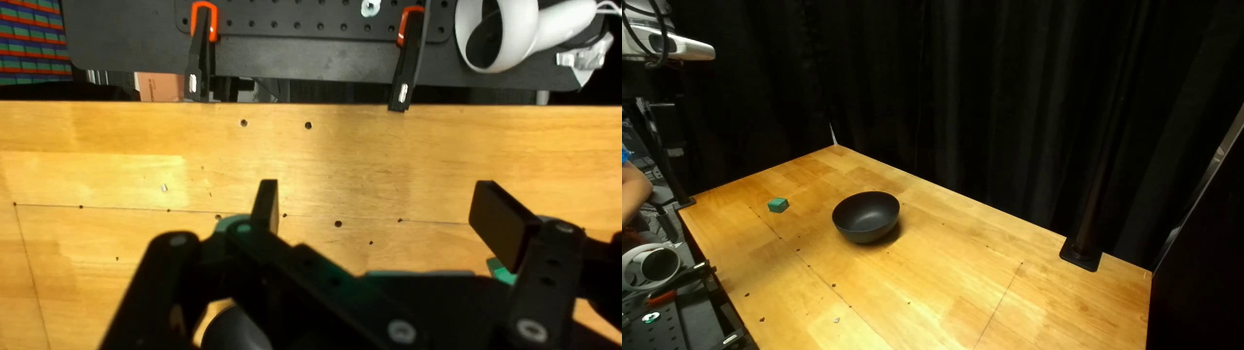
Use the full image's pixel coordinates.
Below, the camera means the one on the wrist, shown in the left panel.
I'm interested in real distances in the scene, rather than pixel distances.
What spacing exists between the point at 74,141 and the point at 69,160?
3.0cm

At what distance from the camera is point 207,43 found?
42.1 centimetres

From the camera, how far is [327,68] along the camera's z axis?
43.5 centimetres

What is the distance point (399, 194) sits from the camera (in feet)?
1.514

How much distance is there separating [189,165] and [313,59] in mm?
221

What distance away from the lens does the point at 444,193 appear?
454 millimetres

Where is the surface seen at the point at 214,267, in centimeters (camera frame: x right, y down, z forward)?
(-3.1, 2.9, 11.2)

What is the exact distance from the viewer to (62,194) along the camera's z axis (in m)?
0.526

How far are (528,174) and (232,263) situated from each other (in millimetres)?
435

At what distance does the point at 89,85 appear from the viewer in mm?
1080

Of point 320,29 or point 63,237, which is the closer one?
point 320,29

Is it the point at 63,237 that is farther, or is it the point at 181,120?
the point at 63,237

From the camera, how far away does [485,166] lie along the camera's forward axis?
0.441 m

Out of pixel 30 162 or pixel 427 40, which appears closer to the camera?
pixel 427 40

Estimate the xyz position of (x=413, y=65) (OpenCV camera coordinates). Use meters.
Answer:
(0.111, -0.123, 0.393)

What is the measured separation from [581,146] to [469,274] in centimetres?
43.3

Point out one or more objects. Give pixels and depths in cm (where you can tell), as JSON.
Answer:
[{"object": "white controller", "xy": [505, 35], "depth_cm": 34.6}, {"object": "black side shelf", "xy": [311, 58], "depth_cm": 43.5}, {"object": "bowl", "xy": [235, 330], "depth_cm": 50.2}, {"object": "block", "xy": [500, 272]}]

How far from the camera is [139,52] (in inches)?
18.18
